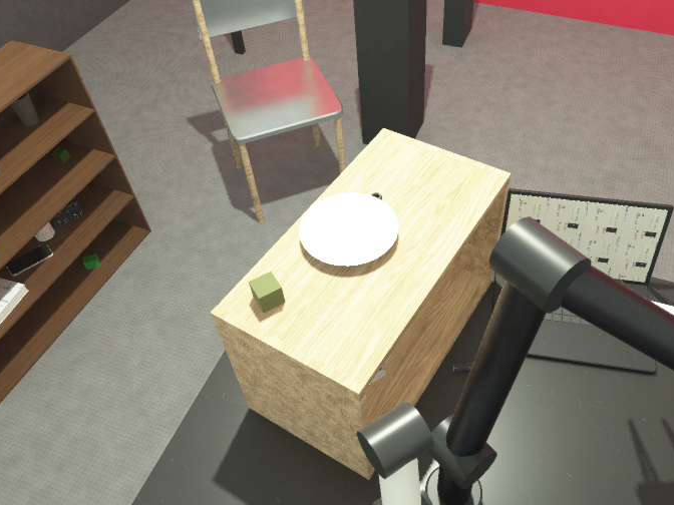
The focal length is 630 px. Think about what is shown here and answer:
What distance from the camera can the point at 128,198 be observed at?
251.3 centimetres

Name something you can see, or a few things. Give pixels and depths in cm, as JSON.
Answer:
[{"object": "block", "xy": [267, 292], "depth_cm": 96.1}, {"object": "plate", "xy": [348, 228], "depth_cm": 108.0}]

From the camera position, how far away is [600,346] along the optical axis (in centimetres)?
124.0

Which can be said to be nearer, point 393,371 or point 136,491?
point 393,371

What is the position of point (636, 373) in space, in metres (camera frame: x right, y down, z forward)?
(0.591, 0.239, 1.207)

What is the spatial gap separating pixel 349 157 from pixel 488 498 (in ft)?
6.646

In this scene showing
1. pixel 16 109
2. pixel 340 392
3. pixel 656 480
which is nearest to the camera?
pixel 340 392

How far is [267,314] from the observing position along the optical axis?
982mm

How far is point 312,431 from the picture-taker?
1.112m

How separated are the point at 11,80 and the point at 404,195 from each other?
4.829ft

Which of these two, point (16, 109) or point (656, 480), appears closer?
point (656, 480)

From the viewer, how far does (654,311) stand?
0.692 m

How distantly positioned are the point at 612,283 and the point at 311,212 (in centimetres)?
55.0

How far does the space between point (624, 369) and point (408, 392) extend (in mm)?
430

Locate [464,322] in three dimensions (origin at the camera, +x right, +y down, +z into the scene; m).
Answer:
(0.268, 0.146, 1.303)

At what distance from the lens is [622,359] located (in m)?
1.216

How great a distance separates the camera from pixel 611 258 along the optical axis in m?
1.308

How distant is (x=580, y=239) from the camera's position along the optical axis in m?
1.302
